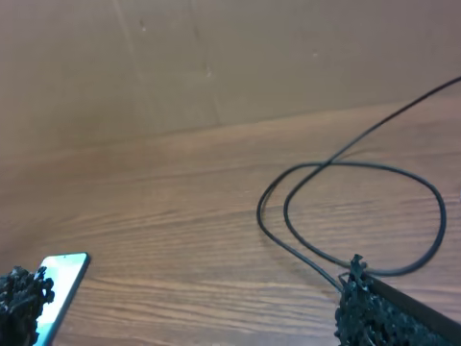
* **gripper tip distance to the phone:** 38 cm
